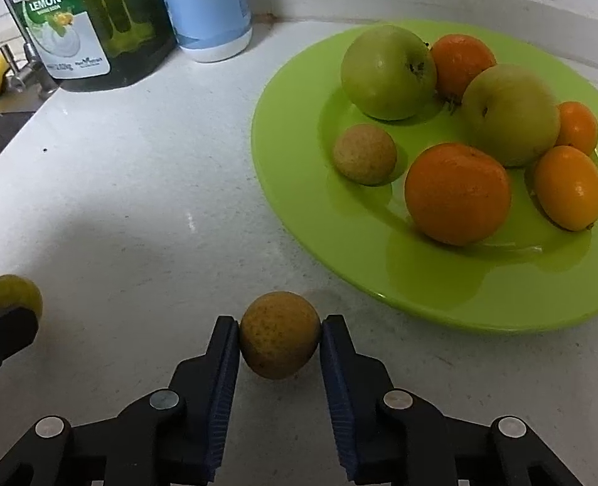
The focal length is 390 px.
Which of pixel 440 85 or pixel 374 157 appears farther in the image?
pixel 440 85

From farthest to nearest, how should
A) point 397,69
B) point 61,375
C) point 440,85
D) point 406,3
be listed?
point 406,3
point 440,85
point 397,69
point 61,375

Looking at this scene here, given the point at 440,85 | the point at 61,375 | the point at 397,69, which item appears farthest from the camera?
the point at 440,85

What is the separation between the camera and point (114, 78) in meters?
0.253

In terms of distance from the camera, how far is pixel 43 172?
218 millimetres

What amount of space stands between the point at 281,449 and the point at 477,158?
125 millimetres

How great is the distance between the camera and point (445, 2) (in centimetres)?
24.1

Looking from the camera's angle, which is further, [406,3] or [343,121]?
[406,3]

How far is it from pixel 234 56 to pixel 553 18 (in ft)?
0.845

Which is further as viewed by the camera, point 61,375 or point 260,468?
point 61,375

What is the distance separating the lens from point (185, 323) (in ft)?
0.494

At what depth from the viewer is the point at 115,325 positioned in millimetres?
152

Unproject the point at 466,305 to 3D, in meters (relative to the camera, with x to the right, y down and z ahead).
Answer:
(0.058, 0.022, 0.124)

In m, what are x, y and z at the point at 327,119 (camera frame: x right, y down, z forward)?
(0.016, -0.064, 0.195)

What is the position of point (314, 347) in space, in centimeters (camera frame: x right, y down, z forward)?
(0.5, 3.3, 11.8)

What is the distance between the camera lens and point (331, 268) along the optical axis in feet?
0.450

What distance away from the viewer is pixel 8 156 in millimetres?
238

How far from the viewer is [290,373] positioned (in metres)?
0.118

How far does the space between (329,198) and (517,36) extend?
234 mm

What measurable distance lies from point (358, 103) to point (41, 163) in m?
0.215

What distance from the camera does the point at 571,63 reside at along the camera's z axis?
23.4 centimetres

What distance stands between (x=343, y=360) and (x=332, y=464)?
4.8 cm

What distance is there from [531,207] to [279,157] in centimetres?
12.0
